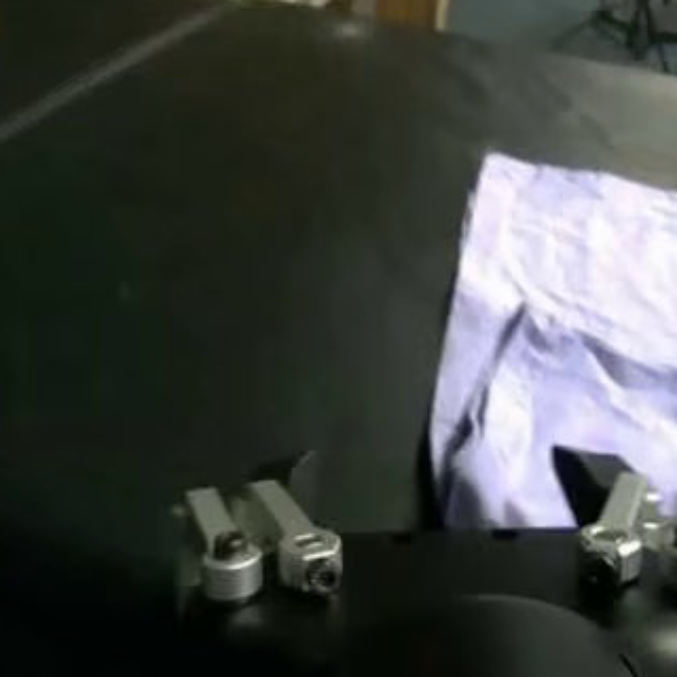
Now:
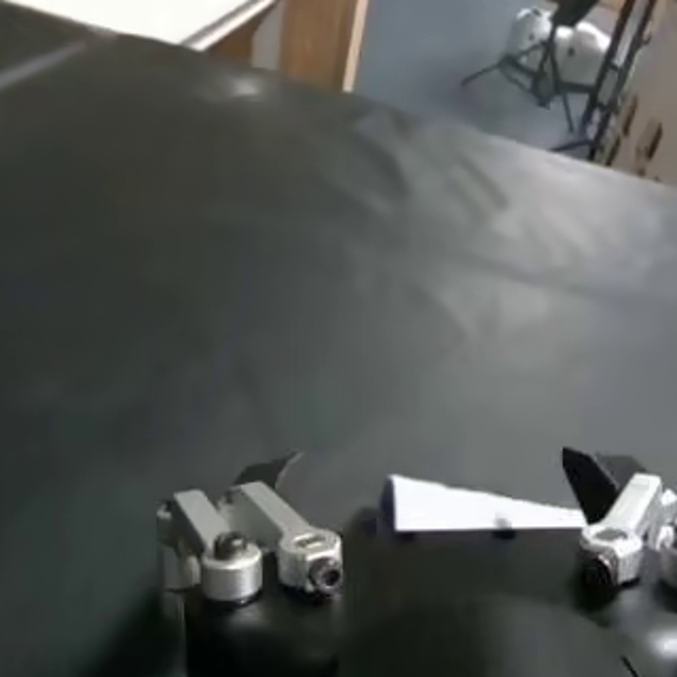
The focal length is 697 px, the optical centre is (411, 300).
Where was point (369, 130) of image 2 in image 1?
[455, 56]
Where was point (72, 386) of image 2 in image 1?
[247, 222]
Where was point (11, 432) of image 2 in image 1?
[212, 247]
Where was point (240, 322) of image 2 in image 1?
[358, 187]
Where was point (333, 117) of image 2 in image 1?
[424, 48]
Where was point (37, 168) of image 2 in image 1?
[201, 95]
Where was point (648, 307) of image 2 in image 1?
out of view
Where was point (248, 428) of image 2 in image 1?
[369, 247]
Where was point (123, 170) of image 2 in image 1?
[263, 94]
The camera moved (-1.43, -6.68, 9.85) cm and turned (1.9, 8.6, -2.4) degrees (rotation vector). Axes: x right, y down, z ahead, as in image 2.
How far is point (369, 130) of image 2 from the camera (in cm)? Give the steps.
Match in image 1: (455, 56)
Lens distortion: small
Without the rotation = (455, 56) rotated by (-1.9, -8.6, 2.4) degrees = (360, 81)
Disparity in y = 81 - 130 = -49 px
Pixels from centre = 81 - 300 = -219 px
Depth = (focal length * move down - pixels from centre * move ahead) / disparity = (697 * (-6.68) - (-219) * 9.85) / (-49) = (-4655.96 - (-2157.15)) / (-49) = -2498.81 / (-49) = 51.0 cm
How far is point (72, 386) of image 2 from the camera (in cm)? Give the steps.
Match in image 1: (247, 222)
Lens distortion: small
Without the rotation = (247, 222) rotated by (-1.9, -8.6, 2.4) degrees = (136, 233)
Disparity in y = 233 - 386 = -153 px
Pixels from centre = 233 - 300 = -67 px
Depth = (focal length * move down - pixels from centre * move ahead) / disparity = (697 * (-6.68) - (-67) * 9.85) / (-153) = (-4655.96 - (-659.95)) / (-153) = -3996.01 / (-153) = 26.1 cm
